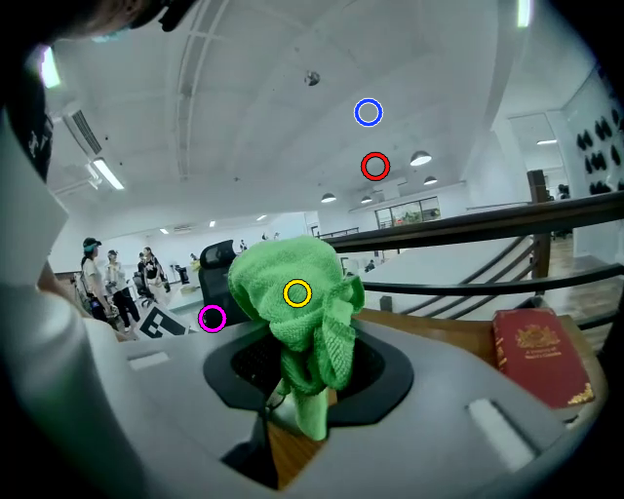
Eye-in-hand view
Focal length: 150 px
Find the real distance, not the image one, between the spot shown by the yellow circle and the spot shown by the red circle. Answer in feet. 19.3 feet
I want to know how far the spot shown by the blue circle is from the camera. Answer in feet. 8.0 feet
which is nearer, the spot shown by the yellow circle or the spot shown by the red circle the spot shown by the yellow circle
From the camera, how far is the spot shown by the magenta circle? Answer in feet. 2.9 feet
